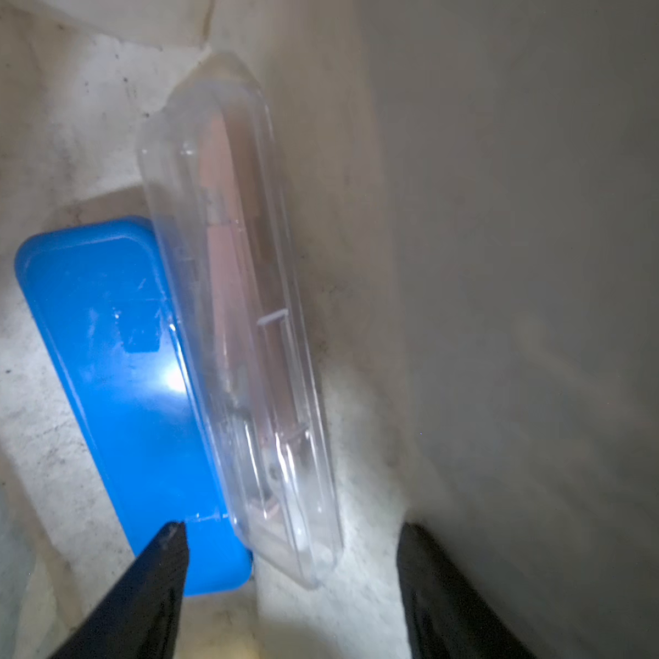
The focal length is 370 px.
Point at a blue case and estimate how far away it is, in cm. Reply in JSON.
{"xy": [92, 280], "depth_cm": 11.2}
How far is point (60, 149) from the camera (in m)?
0.111
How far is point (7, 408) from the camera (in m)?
0.141
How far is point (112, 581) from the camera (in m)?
0.168
